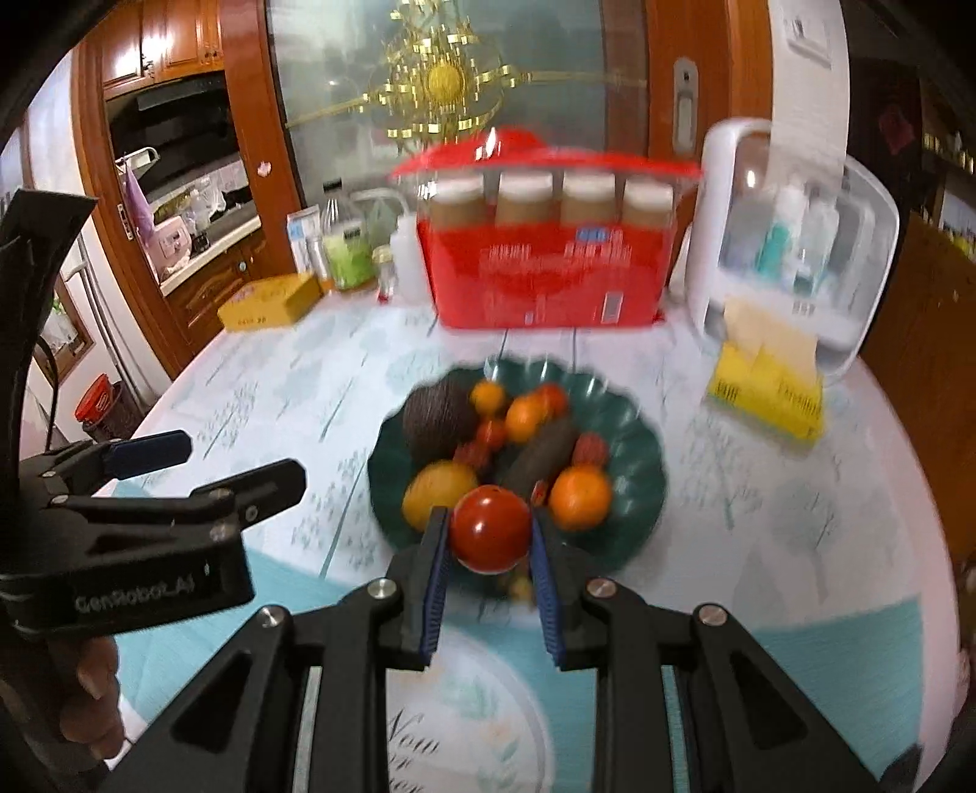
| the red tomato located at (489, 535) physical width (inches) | 1.0 |
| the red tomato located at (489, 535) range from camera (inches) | 4.2 |
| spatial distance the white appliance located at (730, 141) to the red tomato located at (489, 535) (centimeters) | 40.8 |
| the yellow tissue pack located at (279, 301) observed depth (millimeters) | 495 |
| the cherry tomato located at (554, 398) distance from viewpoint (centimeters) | 32.6 |
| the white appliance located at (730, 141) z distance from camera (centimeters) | 23.0 |
